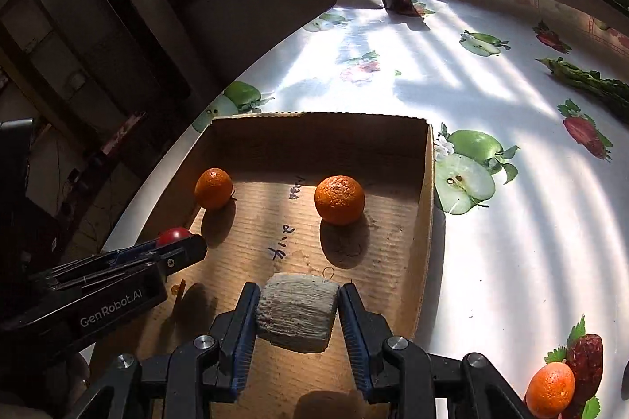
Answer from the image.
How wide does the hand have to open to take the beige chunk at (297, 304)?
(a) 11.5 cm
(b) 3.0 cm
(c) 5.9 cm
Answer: b
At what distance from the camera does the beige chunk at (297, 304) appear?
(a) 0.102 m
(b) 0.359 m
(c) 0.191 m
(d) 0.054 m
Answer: a
